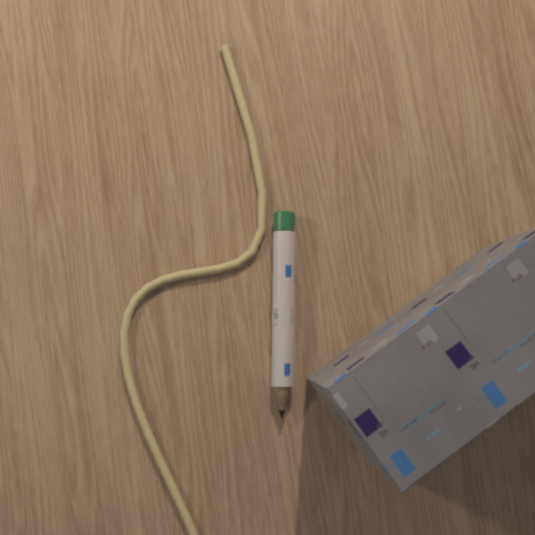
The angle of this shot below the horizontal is 84 deg.
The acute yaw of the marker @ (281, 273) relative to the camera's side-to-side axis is 89 deg.
